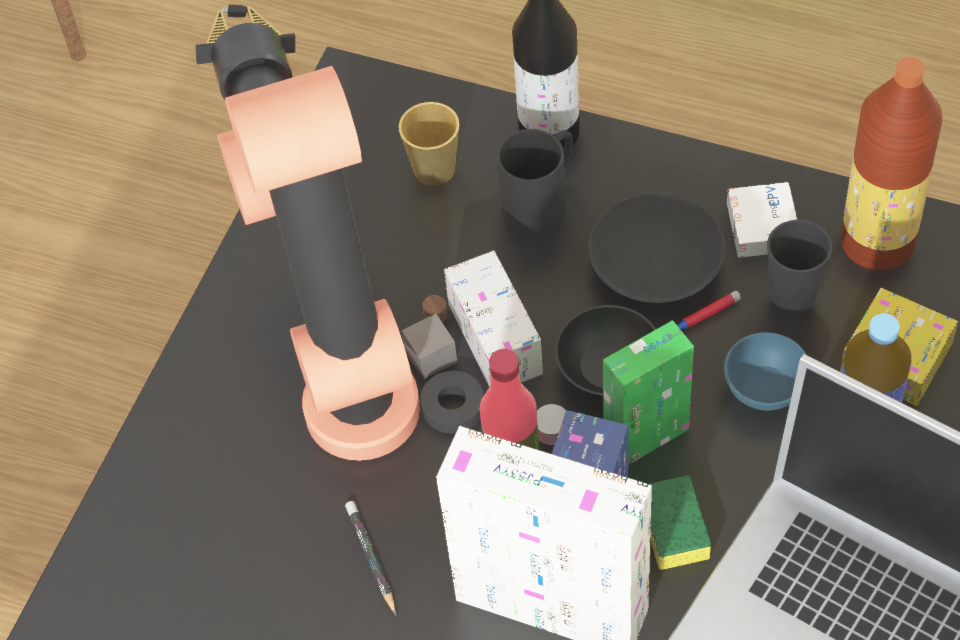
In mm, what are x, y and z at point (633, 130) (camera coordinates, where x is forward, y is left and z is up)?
(2430, -191, 236)

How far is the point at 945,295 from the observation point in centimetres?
226.8

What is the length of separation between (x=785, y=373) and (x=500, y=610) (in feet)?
1.425

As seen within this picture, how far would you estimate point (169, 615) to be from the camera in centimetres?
210.2

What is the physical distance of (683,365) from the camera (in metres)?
2.064

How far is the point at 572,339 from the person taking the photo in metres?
2.243

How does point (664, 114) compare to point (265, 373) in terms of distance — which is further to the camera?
point (664, 114)

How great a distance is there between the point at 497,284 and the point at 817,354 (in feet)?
1.231

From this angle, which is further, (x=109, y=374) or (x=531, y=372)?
(x=109, y=374)

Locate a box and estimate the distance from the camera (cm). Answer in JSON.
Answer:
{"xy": [492, 314], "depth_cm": 220.1}

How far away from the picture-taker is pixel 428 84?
2.491 metres

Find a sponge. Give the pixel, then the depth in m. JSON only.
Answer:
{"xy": [677, 524], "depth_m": 2.085}

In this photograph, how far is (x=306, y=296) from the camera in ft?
6.654

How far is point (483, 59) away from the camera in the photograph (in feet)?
11.126

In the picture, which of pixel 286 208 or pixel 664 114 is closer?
pixel 286 208

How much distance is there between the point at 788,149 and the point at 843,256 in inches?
37.91

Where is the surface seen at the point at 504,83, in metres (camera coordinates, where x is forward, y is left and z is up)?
(3.358, -0.042, 0.407)

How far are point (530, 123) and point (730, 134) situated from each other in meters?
0.964

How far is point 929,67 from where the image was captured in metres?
3.322
